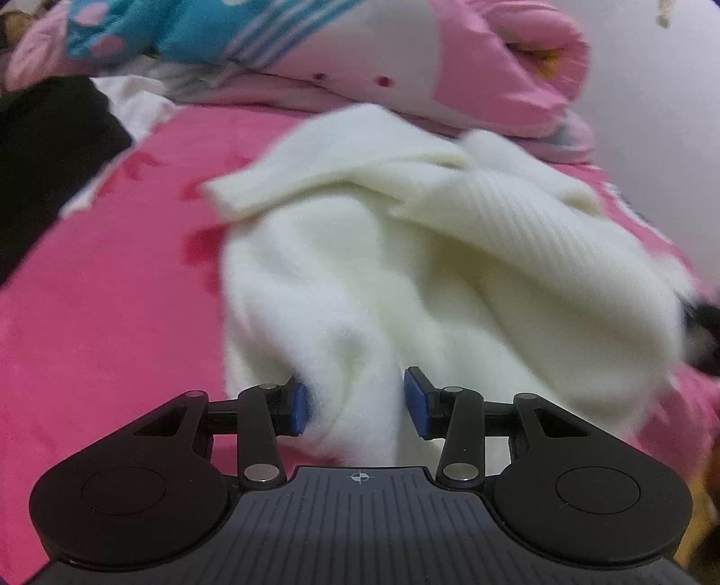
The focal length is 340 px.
Q: How far is point [163, 202] from me, looking through this camera? Reply in plain English.
A: Close to 25.2cm.
Q: Distance of point [474, 91] from the lens? Reply in plain English.
A: Approximately 38.5cm.
Q: Give me the depth of point [346, 174]. Reply in plain English.
A: Maybe 17.8cm.
Q: Estimate how far from the lens point [284, 255] is. Reply in plain English.
A: Approximately 15.7cm.
